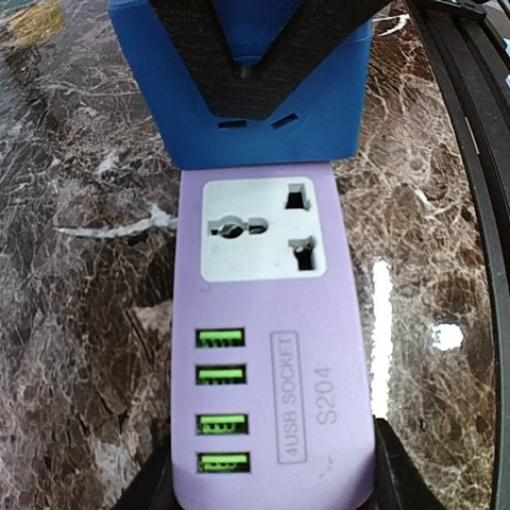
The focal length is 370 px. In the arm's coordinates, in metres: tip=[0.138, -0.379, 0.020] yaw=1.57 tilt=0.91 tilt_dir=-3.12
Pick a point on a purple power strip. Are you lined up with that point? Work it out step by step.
Purple power strip: pixel (304, 395)
Spot straight below the gripper: (256, 449)
Gap right in the image ≈ 0.013 m
Gap up in the image ≈ 0.013 m
Image right, in the arm's axes = (cos(yaw), sin(yaw)) = (cos(1.57), sin(1.57)) = (0.001, 1.000)
Image up, in the arm's axes = (-sin(yaw), cos(yaw)) = (-1.000, 0.001)
Move = gap right × image right + gap up × image up = 0.013 × (0.001, 1.000) + 0.013 × (-1.000, 0.001) = (-0.013, 0.013) m
Target = tip + move = (0.138, -0.379) + (-0.013, 0.013) = (0.125, -0.366) m
Length of the move = √((-0.013)² + 0.013²) = 0.018 m
Lined up (within 0.02 m)? 0.018 < 0.02, so yes
